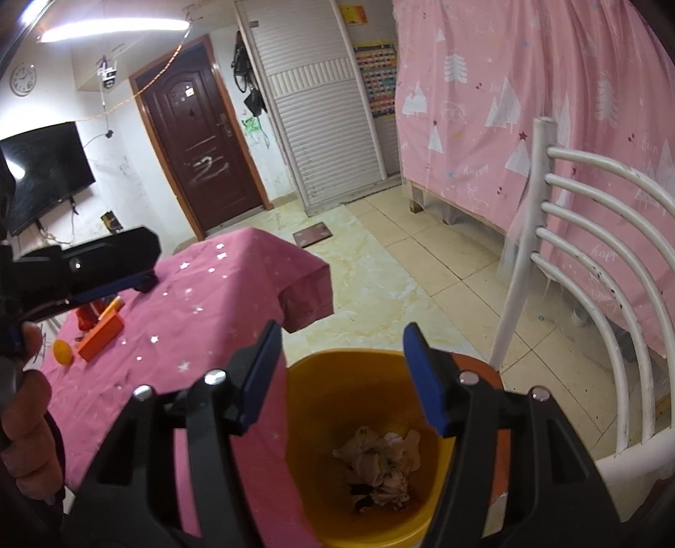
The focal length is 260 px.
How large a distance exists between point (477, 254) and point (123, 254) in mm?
1451

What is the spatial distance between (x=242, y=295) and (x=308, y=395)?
157 mm

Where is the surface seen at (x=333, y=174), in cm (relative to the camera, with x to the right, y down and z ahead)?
(-7.5, -75.3, 205.8)

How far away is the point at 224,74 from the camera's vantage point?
1764mm

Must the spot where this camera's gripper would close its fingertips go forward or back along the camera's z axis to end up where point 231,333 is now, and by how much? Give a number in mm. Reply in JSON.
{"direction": "forward", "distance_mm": 85}

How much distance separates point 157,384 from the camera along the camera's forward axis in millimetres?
165

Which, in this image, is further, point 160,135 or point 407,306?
point 160,135

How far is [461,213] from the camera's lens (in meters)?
1.394

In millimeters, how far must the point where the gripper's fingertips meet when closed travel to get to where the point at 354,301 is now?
1152

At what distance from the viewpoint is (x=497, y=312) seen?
3.151ft

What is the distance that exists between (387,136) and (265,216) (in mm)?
1403

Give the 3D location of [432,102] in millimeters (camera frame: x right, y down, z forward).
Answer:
(475, -857, 1109)

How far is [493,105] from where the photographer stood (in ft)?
2.650

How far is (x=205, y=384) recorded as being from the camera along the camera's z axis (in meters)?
0.067

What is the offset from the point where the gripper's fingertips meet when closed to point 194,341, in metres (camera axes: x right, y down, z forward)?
(-0.134, 0.032, 0.071)

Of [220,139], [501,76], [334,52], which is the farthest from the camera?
[220,139]

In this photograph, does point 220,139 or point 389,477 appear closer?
point 389,477

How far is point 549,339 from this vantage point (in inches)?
30.14

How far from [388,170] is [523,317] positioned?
68.27 inches

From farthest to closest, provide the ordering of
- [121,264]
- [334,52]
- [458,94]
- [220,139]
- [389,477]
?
1. [220,139]
2. [334,52]
3. [458,94]
4. [389,477]
5. [121,264]

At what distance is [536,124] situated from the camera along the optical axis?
7.95 inches

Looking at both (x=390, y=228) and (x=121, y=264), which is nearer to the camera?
(x=121, y=264)

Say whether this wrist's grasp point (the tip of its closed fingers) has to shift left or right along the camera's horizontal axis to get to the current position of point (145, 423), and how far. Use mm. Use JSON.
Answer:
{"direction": "left", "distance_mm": 56}

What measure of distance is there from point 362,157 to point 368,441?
2076 millimetres

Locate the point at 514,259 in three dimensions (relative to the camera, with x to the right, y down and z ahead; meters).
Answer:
(0.717, -0.025, 0.908)

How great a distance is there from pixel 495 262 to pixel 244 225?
223.7 centimetres

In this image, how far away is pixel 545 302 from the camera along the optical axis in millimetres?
815
